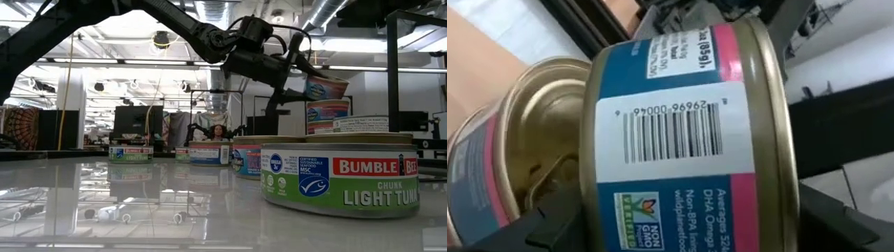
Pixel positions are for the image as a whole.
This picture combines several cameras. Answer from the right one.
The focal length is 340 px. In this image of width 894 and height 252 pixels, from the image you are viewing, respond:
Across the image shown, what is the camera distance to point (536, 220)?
2.62 inches

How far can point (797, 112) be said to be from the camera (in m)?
3.14

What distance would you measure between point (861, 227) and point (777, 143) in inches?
0.85

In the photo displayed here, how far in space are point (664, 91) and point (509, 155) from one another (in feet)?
0.18

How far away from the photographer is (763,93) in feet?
0.24

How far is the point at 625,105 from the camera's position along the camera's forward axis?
0.08 metres

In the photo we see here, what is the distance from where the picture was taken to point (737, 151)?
72mm

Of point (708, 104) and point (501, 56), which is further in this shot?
point (501, 56)

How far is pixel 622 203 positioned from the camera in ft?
0.25

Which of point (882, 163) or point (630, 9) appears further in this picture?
point (882, 163)

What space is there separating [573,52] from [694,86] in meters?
0.29

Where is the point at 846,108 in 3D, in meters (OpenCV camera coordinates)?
(1.422, -0.142, 2.861)

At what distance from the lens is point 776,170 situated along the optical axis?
71 mm

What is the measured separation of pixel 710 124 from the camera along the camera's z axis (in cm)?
7.4

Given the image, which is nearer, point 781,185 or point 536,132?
point 781,185

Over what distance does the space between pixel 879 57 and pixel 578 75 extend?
4.16m

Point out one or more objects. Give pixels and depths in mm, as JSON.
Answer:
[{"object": "blue-and-pink tin", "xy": [689, 141], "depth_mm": 74}]

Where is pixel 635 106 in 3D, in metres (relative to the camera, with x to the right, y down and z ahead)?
(-0.008, -0.005, 0.079)
